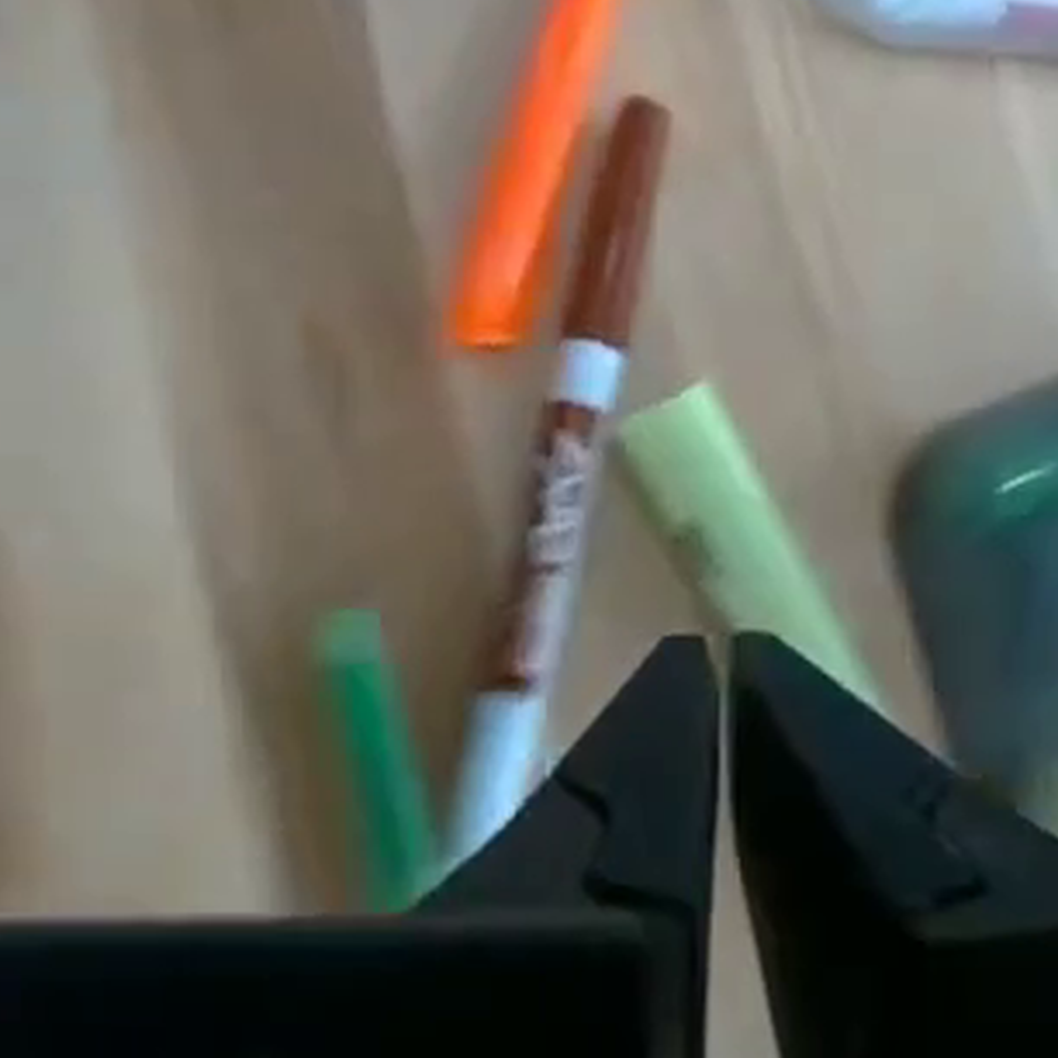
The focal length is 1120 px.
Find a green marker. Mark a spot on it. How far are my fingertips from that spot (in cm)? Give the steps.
Where the fingertips would meet: at (732, 678), depth: about 10.9 cm
Green marker: at (682, 447), depth: about 19.1 cm
Ahead = object depth - fingertip depth = 19.1 - 10.9 = 8.2 cm
Right of the fingertips: about -0.1 cm
Down from the fingertips: about -2.5 cm
Distance = sqrt(ahead^2 + right^2 + down^2) = sqrt(8.2^2 + (-0.1)^2 + (-2.5)^2) = 8.6 cm
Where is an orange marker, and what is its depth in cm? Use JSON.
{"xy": [499, 281], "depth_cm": 19.0}
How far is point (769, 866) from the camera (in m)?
0.084
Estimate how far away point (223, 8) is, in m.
0.185
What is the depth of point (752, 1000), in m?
0.197
